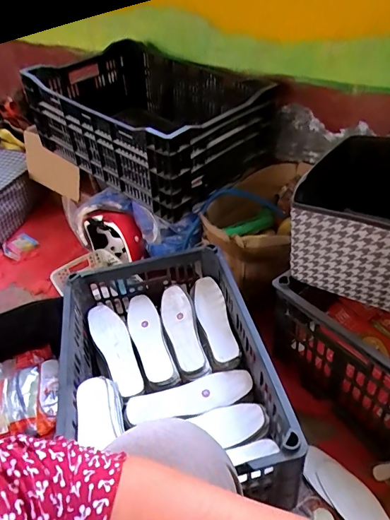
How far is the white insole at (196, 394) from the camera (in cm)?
72.2
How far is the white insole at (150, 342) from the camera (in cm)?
81.9
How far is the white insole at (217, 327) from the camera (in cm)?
83.2
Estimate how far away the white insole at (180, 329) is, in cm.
82.6
